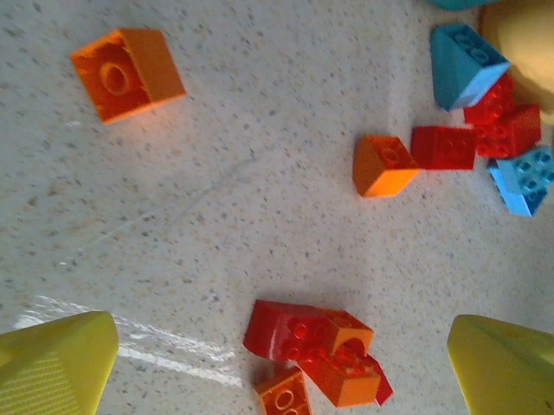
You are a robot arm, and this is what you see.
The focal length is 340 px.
**Towing the orange lego located at (127, 73) and the blue brick located at (468, 65) away from the lens together, is the orange lego located at (127, 73) the trailing one?**
yes

**To centre the blue brick located at (468, 65) in a zoomed-in view, which direction should the view window pan, right or left?**
right

**To carry something from the blue brick located at (468, 65) over to the orange lego located at (127, 73), which direction in the camera image does the arm travel, left or right?**
left

